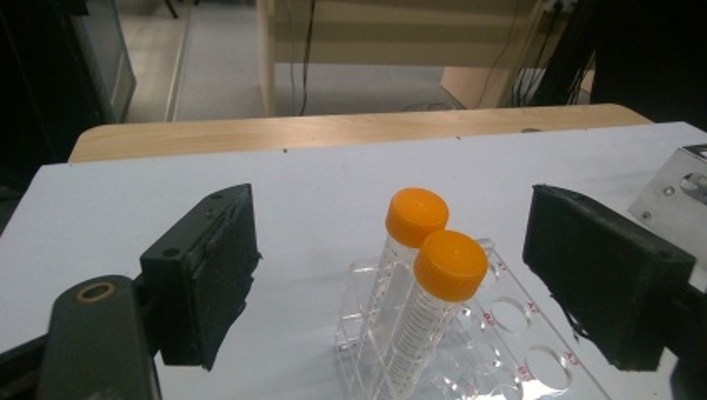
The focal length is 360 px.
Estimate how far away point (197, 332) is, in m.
0.066
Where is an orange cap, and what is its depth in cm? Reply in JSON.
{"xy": [451, 262], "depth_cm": 10.7}
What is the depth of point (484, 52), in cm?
159.5
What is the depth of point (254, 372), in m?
0.193
